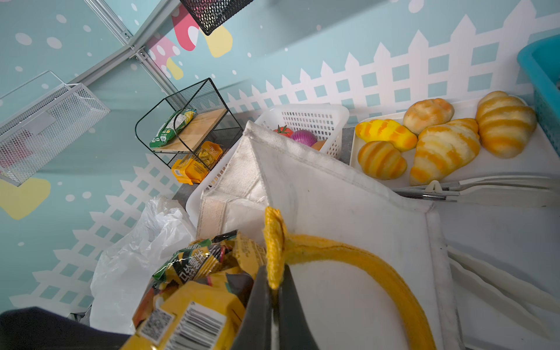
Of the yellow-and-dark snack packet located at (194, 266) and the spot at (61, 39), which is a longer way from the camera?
the spot at (61, 39)
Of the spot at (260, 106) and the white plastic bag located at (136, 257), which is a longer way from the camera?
the spot at (260, 106)
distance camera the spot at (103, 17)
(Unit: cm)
approx. 63.5 cm
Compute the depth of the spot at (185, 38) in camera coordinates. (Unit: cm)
approx. 59.8 cm
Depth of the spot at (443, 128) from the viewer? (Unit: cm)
approx. 32.2 cm
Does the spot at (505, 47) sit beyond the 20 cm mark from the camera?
yes
